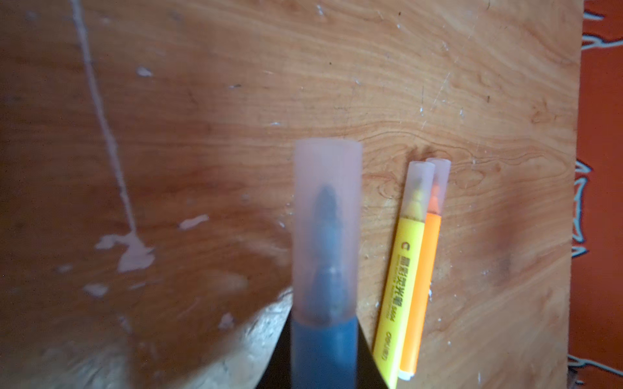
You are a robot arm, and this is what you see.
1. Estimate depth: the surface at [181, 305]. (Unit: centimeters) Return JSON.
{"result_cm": 8.6}
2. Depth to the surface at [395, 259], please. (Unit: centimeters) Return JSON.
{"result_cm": 13.6}
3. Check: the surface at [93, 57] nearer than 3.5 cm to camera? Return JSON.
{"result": false}
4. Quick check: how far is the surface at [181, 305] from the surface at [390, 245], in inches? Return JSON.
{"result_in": 4.5}
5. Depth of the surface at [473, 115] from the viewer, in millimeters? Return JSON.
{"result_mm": 186}
